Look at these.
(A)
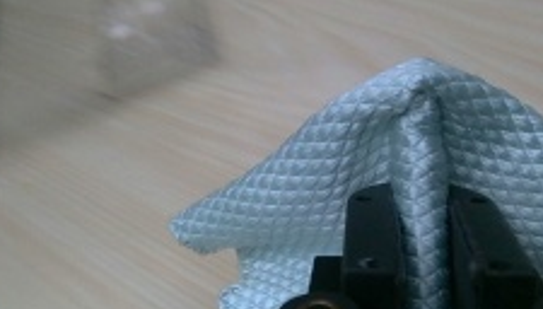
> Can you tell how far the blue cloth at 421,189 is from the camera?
about 8.8 centimeters
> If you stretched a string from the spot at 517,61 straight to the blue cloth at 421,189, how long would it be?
about 11.2 centimeters
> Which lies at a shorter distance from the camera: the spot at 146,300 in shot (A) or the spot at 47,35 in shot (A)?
the spot at 146,300 in shot (A)
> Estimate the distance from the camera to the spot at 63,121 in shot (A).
about 23.2 centimeters
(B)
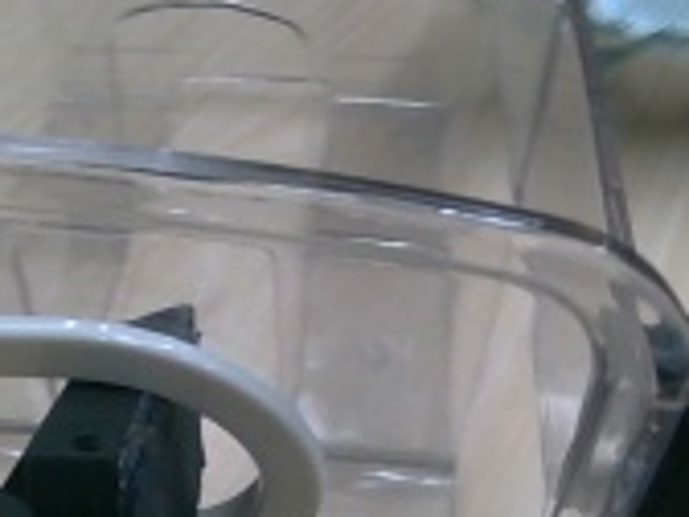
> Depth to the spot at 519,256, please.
about 6.5 centimeters
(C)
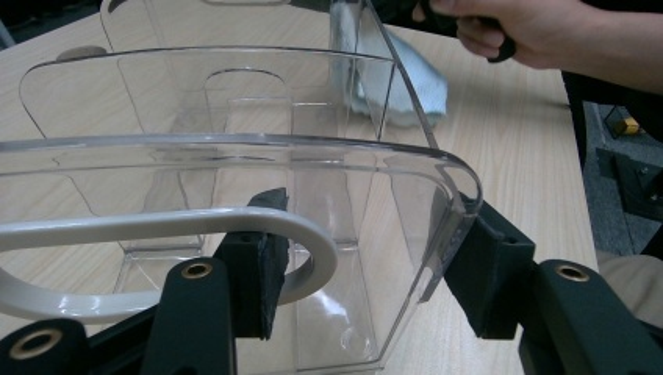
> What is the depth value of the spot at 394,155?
about 6.0 centimeters
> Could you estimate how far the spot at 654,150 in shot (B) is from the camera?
about 32.2 centimeters
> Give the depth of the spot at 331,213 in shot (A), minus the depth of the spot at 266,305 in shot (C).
2.7 centimeters
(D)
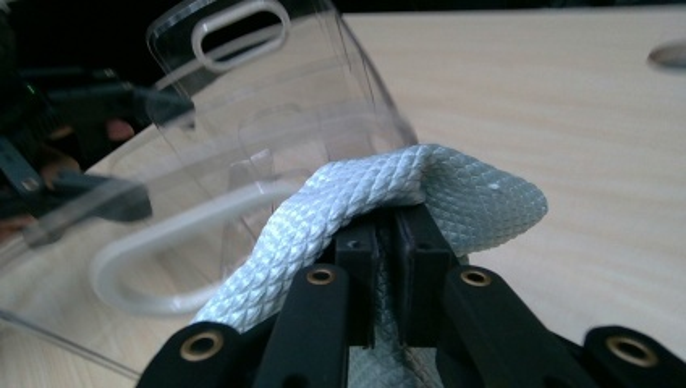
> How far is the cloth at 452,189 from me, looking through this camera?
about 9.2 centimeters
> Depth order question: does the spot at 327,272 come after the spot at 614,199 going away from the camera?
no
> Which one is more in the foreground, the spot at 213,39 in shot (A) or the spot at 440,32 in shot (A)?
the spot at 440,32 in shot (A)
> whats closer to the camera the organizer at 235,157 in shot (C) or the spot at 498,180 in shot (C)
the organizer at 235,157 in shot (C)
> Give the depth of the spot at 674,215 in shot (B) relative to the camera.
about 29.6 centimeters
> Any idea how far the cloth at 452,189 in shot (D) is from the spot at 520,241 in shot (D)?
about 14.6 centimeters
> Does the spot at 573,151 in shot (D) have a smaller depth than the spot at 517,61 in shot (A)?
no
